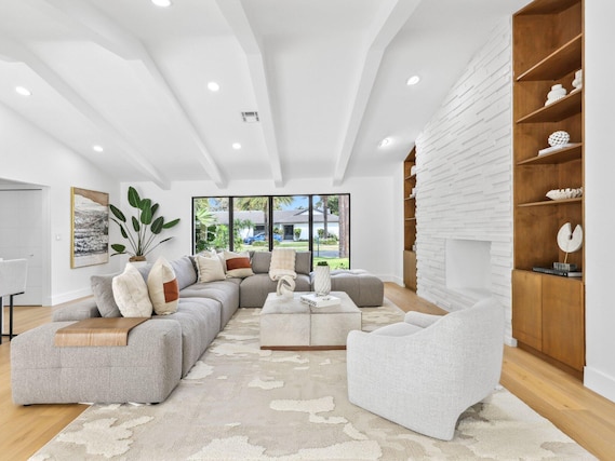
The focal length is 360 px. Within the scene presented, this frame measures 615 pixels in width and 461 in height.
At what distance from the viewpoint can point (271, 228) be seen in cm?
781

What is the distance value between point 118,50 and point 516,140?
3.88 meters

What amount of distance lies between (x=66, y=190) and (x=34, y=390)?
179 inches

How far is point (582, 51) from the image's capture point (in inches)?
109

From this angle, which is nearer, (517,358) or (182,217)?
(517,358)

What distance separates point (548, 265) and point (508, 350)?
0.87 m

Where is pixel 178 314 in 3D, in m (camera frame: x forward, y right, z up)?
(2.88, -1.04, -0.68)

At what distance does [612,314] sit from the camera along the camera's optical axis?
2449 mm

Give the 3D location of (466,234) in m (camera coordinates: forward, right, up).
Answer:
(4.38, 1.88, -0.05)

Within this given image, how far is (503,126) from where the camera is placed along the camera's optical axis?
3637 mm

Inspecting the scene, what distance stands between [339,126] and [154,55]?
2764 millimetres

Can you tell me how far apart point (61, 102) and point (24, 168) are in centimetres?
112

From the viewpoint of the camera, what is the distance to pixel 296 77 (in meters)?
4.33

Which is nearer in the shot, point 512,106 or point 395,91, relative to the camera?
point 512,106

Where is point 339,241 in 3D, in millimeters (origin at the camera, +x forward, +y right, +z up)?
(7879, 693, -234)

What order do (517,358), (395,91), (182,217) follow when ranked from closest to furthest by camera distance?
(517,358) → (395,91) → (182,217)

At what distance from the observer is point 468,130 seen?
4324mm

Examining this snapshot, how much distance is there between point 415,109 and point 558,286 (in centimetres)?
316

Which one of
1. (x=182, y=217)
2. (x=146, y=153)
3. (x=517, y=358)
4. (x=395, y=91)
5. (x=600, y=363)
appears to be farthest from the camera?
(x=182, y=217)

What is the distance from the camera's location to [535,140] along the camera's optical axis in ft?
11.4

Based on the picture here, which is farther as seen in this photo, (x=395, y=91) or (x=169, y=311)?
(x=395, y=91)

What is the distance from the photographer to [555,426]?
6.79 feet

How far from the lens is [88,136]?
5.55 metres
